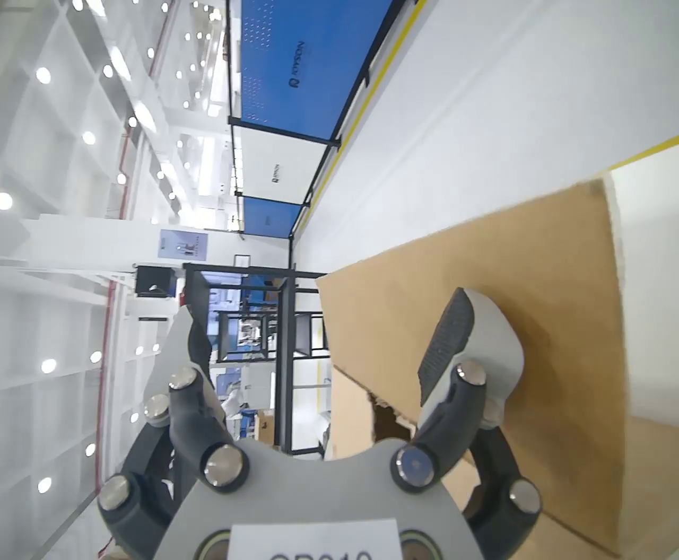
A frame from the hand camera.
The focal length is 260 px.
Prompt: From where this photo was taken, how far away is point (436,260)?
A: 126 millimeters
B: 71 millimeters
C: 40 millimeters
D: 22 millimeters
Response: A

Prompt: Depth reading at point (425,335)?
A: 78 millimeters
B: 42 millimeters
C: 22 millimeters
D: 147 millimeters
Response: D

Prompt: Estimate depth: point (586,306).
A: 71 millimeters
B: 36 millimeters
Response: A

